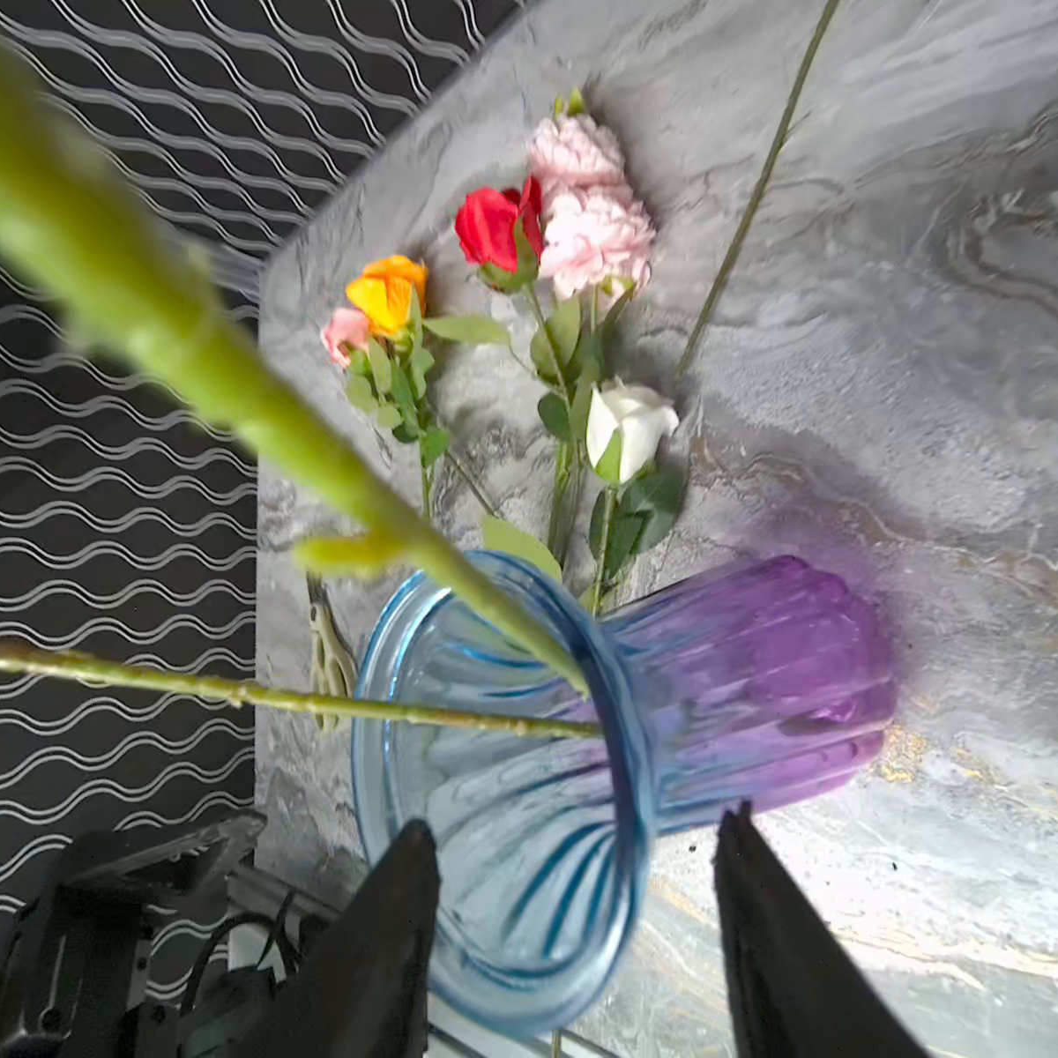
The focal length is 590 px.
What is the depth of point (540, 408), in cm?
42.1
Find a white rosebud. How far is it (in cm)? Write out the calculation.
Position in the image: (631, 413)
Opposite edges: (591, 463), (651, 389)
Size in the image = sqrt((651 - 591)^2 + (463 - 389)^2) = 95 px
True size: about 5.2 cm
Distance = focal length * true size / size in the image = 590 * 5.2 / 95 = 32.3 cm
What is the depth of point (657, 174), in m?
0.385
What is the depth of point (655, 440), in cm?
34.8
